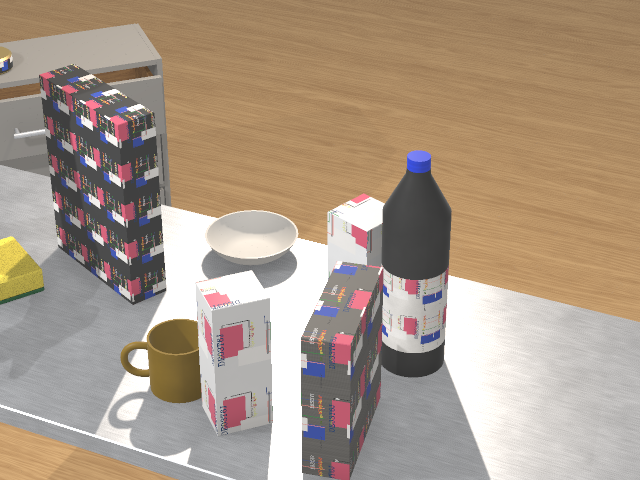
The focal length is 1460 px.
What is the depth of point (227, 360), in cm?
178.7
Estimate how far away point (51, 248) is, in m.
2.226
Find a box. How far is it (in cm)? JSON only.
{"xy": [105, 181], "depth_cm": 202.7}
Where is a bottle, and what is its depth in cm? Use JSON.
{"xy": [415, 272], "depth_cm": 185.9}
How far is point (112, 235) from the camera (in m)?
2.067
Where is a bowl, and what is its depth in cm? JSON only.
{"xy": [251, 236], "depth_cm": 224.5}
